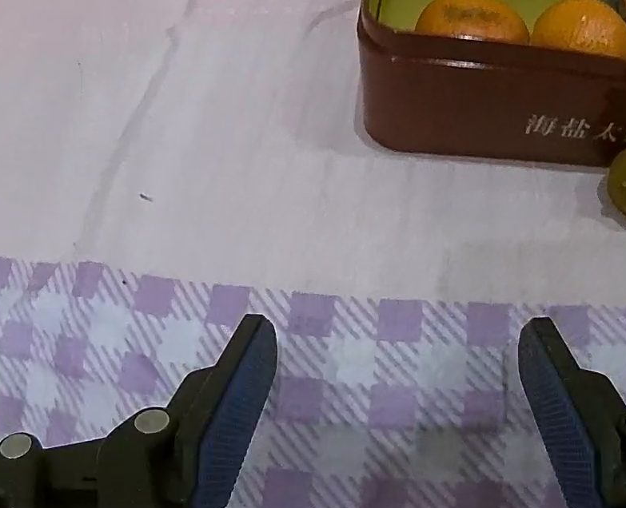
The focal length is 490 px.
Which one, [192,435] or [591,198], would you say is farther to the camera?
[591,198]

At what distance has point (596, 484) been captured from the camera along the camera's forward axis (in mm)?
59

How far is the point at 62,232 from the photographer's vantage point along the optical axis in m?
0.168

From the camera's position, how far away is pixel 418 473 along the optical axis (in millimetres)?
122

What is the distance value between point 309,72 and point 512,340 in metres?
0.124

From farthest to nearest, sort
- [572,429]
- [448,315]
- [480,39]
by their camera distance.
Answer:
[448,315] → [480,39] → [572,429]

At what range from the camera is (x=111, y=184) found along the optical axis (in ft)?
0.570

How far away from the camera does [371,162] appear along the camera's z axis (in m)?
0.162

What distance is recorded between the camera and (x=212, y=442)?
0.081 metres

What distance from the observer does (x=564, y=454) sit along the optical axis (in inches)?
2.98

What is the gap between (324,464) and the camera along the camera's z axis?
126mm

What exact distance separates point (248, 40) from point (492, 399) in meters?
0.168

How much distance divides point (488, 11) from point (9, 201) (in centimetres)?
20.2

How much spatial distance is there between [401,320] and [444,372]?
1.9 centimetres

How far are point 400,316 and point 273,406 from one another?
4.5cm

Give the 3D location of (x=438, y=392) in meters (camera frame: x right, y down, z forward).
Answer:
(0.034, 0.039, 0.129)

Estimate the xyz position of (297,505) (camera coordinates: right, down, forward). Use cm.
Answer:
(-0.7, 6.9, 12.3)

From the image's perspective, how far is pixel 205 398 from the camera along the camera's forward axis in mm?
88

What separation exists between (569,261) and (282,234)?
9.1 cm

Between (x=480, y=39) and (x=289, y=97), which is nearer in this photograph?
(x=480, y=39)

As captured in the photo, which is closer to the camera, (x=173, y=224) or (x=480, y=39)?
(x=480, y=39)

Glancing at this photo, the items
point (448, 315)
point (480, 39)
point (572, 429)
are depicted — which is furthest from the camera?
point (448, 315)

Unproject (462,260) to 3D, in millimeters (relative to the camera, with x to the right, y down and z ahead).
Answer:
(45, 3, 144)
